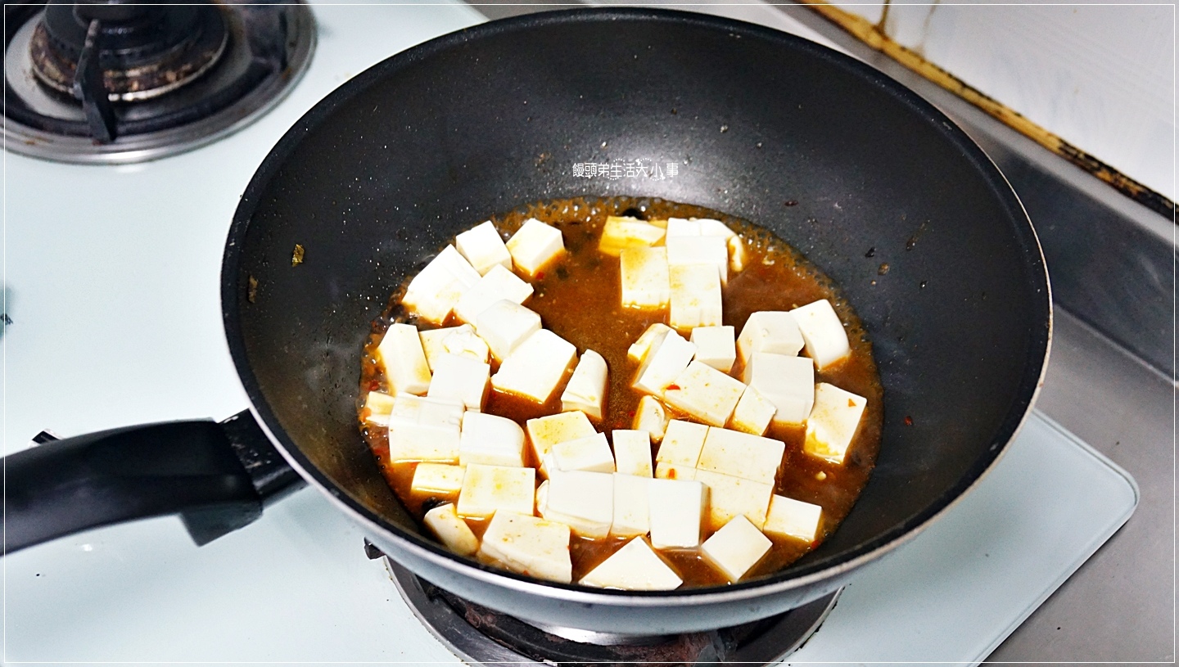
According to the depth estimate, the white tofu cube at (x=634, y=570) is nineteen inches from the camera.
